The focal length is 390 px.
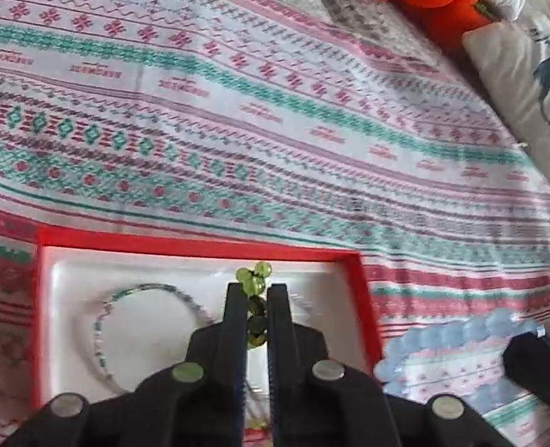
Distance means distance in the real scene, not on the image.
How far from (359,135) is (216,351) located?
326mm

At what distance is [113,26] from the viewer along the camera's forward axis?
0.27 meters

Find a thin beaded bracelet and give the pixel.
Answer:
[120, 307]

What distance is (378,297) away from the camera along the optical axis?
0.29m

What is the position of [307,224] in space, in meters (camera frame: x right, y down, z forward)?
(0.024, 0.001, 0.291)

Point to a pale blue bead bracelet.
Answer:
(449,339)

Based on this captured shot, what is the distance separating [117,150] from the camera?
22.4 centimetres

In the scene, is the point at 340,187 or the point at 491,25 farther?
the point at 491,25

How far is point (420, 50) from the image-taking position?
628mm

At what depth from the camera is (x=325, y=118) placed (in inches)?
14.27

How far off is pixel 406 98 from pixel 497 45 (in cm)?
41.1

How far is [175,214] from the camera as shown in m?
0.23

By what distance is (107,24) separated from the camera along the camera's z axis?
266 mm

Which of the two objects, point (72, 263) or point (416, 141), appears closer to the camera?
point (72, 263)

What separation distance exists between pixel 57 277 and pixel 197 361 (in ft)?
0.34

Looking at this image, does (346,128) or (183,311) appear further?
(346,128)

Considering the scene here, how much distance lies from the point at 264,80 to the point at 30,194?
0.22 m

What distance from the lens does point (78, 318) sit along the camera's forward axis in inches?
6.05

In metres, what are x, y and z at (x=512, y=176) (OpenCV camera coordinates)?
(0.306, -0.056, 0.433)

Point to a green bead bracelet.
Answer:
(254, 275)
